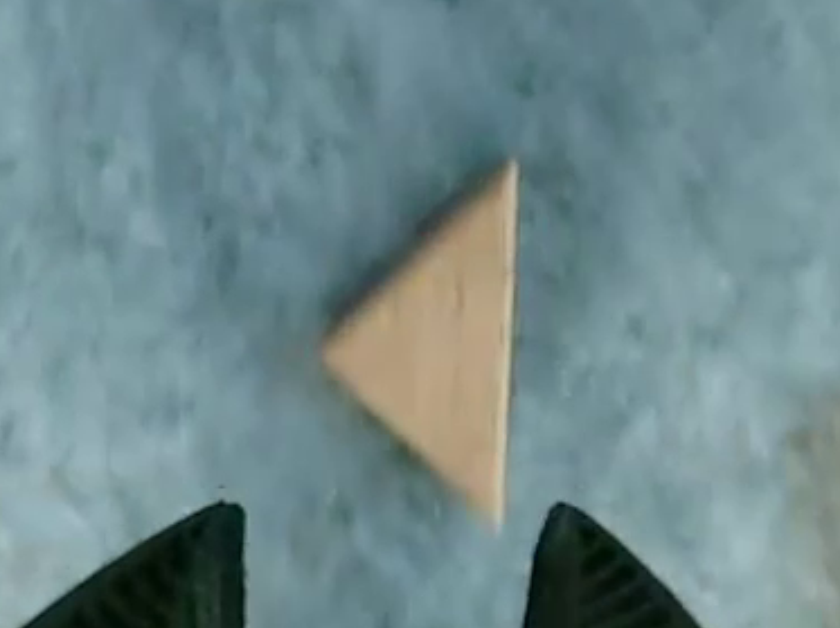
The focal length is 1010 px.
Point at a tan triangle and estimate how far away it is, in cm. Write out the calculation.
Pixel: (424, 350)
Edges: (332, 334), (510, 343)
Apparent span = √((510 - 332)² + (343 - 334)²) = 178 px
Real span ≈ 2.3 cm
Depth = focal length · real span / apparent span = 1010 · 2.3 / 178 = 13.1 cm
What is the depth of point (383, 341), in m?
0.130
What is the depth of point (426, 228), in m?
0.133
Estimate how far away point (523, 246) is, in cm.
13.4
